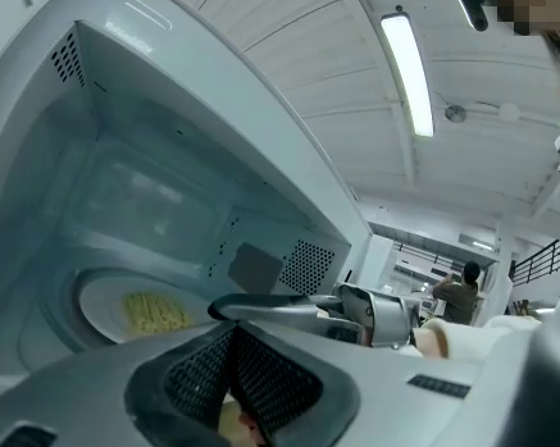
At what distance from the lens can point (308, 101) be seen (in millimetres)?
2348

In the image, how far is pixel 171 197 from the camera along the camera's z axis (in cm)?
29.3

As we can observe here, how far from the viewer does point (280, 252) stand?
28.3cm

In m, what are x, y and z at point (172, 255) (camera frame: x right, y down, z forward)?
(-0.201, 0.061, 0.323)

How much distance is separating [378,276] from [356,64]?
7.156ft

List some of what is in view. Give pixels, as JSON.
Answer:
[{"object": "white plate", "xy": [114, 305]}]

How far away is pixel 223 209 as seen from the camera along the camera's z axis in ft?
1.213

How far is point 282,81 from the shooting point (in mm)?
2135

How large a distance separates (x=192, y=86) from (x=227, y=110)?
0.065 ft

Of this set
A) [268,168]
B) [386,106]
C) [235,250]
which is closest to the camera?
[268,168]

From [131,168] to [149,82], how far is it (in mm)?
235

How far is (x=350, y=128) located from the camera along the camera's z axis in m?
2.508

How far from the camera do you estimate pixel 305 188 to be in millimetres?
140

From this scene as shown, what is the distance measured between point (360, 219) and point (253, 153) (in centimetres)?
16.1

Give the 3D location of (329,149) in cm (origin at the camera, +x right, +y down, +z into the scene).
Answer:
(85.3, -122.4, 316.2)

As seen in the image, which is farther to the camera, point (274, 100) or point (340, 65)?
point (340, 65)

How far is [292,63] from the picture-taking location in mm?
1831

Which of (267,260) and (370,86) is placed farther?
(370,86)
